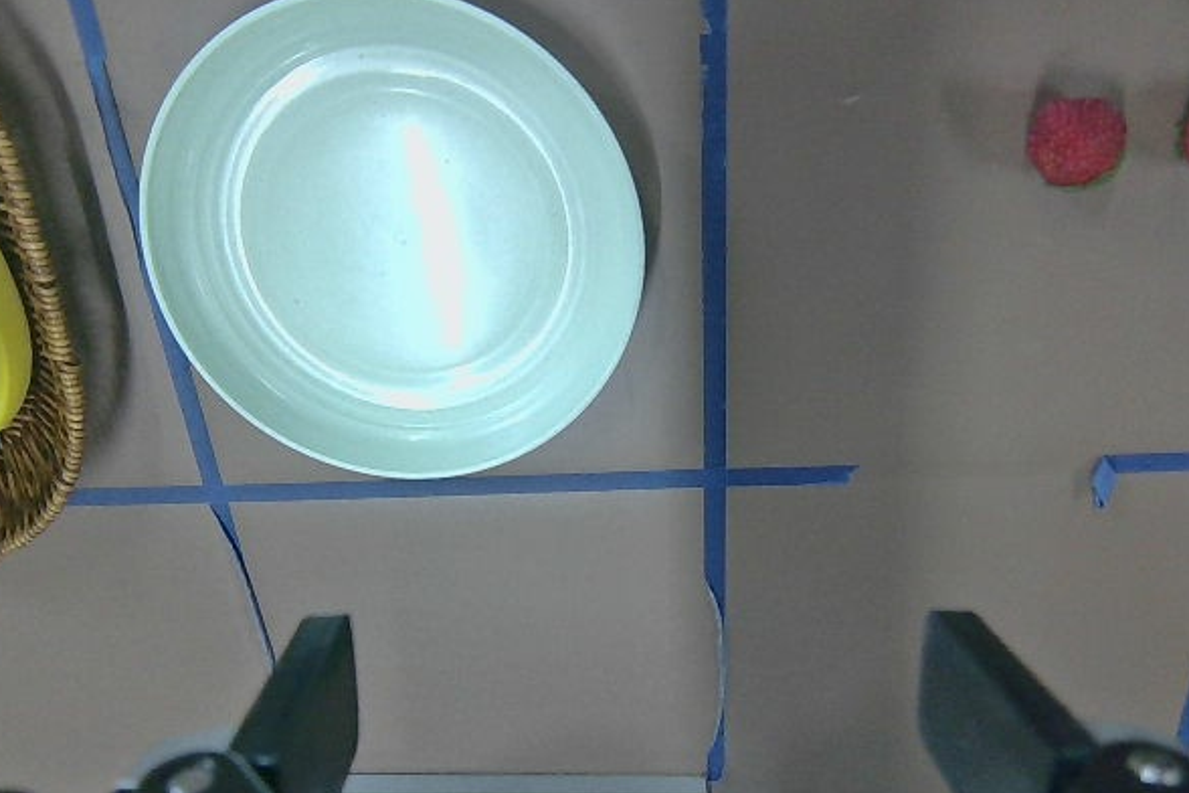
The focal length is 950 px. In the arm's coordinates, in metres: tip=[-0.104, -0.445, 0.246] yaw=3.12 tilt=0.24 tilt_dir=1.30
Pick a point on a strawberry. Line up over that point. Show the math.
Strawberry: pixel (1074, 134)
Going straight down, the gripper lands at: (642, 253)
Offset right in the image ≈ 0.150 m
Offset up in the image ≈ 0.043 m
Image right, in the arm's axes = (cos(yaw), sin(yaw)) = (cos(3.12), sin(3.12)) = (-1.000, 0.022)
Image up, in the arm's axes = (-sin(yaw), cos(yaw)) = (-0.022, -1.000)
Move = offset right × image right + offset up × image up = 0.150 × (-1.000, 0.022) + 0.043 × (-0.022, -1.000) = (-0.151, -0.040) m
Goal = tip + move = (-0.104, -0.445) + (-0.151, -0.040) = (-0.255, -0.485) m
Distance to move = √((-0.151)² + (-0.040)²) = 0.156 m
Already lined up (within 0.02 m)? 0.156 ≥ 0.02, so no
